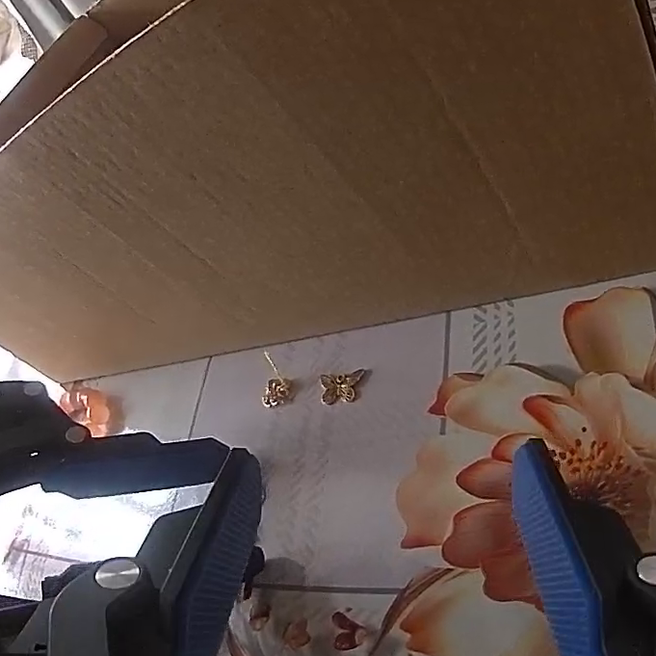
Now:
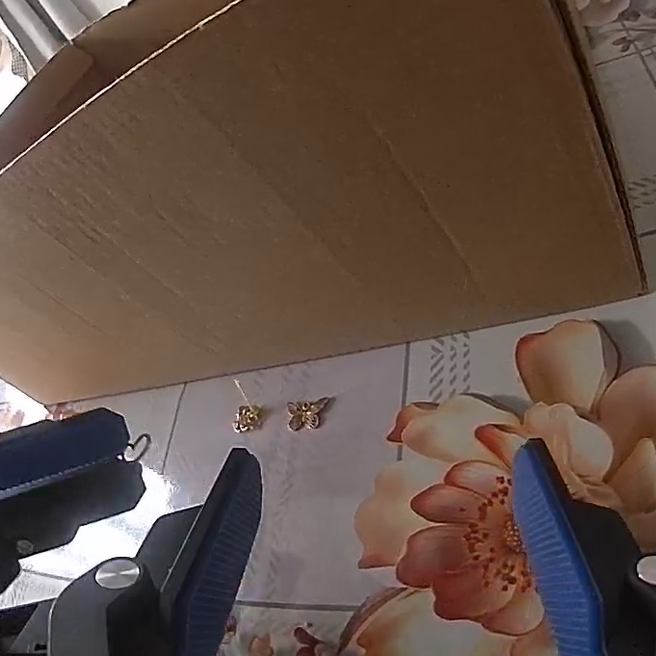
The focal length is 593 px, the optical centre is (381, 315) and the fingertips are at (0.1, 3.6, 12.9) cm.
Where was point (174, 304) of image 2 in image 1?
[202, 275]
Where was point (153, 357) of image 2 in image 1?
[177, 331]
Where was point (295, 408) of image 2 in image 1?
[329, 381]
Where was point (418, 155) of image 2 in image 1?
[472, 112]
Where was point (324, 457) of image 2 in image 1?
[360, 432]
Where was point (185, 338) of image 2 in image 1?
[212, 310]
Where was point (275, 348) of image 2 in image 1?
[308, 319]
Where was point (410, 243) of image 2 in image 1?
[458, 206]
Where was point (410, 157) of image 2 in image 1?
[464, 114]
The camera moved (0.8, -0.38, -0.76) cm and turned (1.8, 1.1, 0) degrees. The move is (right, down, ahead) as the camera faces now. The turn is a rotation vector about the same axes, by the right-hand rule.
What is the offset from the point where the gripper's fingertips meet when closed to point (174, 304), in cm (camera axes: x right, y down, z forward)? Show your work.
Same point in image 1: (202, 275)
Lens distortion: too large to triangulate
Estimated depth ≈ 17.7 cm
Right of the camera ≈ -6.4 cm
Down from the camera ≈ -0.3 cm
From the fingertips = (right, down, depth) - fingertips = (-6.4, -0.3, 17.7) - (0.1, 3.6, 12.9) = (-6.5, -3.9, 4.8) cm
Between the fingers? no
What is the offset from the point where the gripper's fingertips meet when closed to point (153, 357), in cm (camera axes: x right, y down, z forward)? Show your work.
Same point in image 1: (177, 331)
Lens distortion: too large to triangulate
Estimated depth ≈ 21.0 cm
Right of the camera ≈ -8.5 cm
Down from the camera ≈ 1.6 cm
From the fingertips = (right, down, depth) - fingertips = (-8.5, 1.6, 21.0) - (0.1, 3.6, 12.9) = (-8.6, -2.0, 8.1) cm
Between the fingers? no
